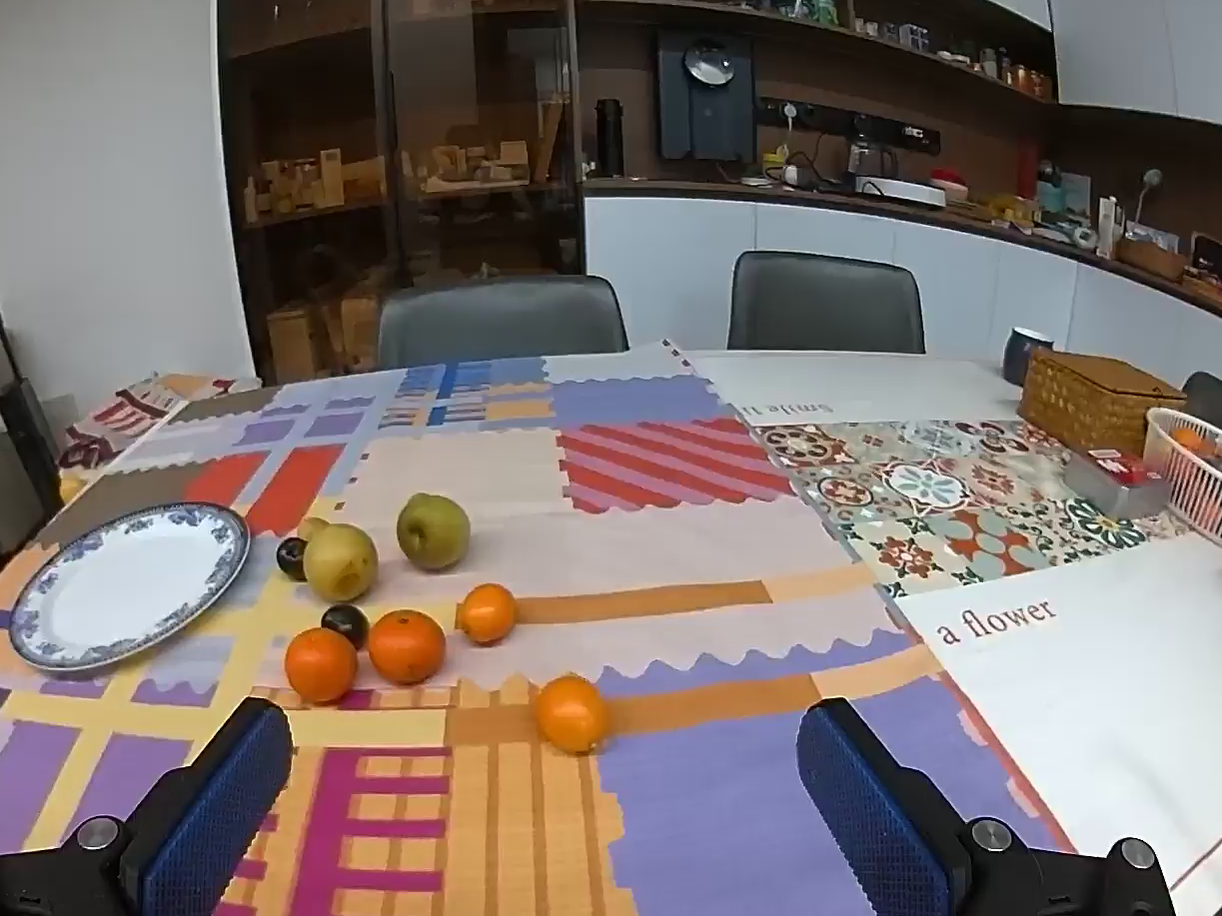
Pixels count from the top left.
**For the shortest reach from an image edge to the orange near x=405, y=640, should the arm enter from the right or left edge?**
Left

**If this image were displayed normally, would the orange near x=405, y=640 show up on the left or right half?**
Left

